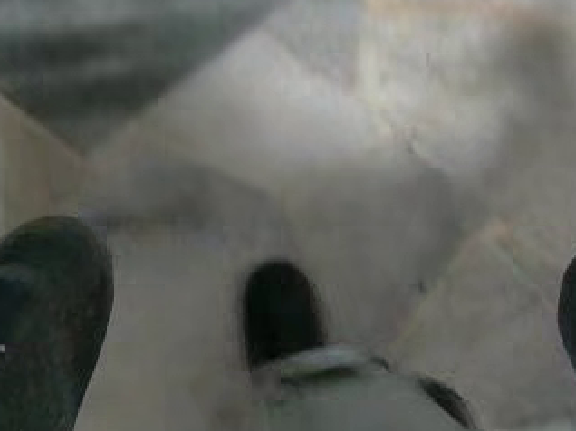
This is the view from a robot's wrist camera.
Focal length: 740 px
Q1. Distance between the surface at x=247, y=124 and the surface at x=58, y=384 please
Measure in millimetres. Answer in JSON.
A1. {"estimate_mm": 601}

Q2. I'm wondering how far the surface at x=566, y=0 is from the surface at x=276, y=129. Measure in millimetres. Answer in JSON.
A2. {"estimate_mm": 296}

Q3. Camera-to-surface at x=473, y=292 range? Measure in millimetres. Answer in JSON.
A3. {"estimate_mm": 663}

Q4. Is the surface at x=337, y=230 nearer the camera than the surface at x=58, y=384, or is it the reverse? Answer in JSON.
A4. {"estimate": "surface at x=58, y=384"}

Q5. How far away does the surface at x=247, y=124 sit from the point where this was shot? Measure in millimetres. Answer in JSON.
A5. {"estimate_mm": 673}

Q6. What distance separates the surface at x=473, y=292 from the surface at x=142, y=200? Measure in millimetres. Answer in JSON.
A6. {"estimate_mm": 309}

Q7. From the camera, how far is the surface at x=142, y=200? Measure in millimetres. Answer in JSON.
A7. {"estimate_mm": 669}

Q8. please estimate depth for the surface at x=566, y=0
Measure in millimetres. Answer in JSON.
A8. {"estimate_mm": 682}

